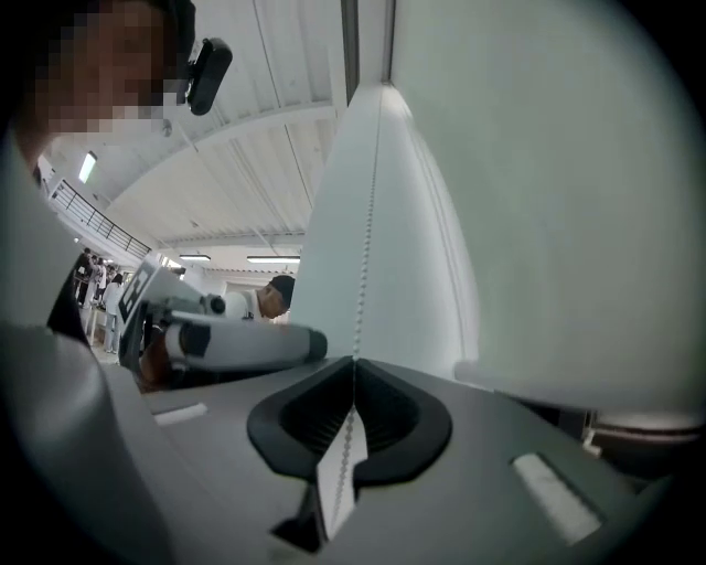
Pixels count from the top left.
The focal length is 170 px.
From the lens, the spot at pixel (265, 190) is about 1901mm away.
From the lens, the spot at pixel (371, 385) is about 85mm away.
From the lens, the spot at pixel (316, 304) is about 168mm away.
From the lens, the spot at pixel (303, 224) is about 2609mm away.
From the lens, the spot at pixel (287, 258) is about 3062mm away.
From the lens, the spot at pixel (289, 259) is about 3064mm away.
